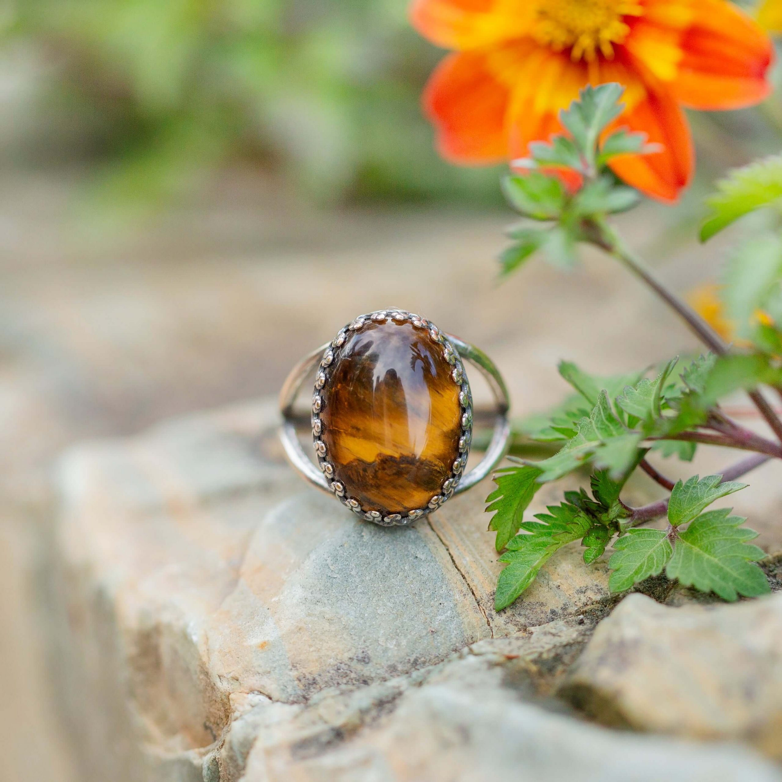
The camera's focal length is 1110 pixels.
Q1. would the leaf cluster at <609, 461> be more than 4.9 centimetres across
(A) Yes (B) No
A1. (B)

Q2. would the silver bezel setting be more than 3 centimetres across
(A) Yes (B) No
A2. (B)

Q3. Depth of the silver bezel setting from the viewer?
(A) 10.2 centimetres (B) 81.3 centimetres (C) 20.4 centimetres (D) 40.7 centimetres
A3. (A)

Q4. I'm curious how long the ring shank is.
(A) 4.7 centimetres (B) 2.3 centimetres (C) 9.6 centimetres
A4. (B)

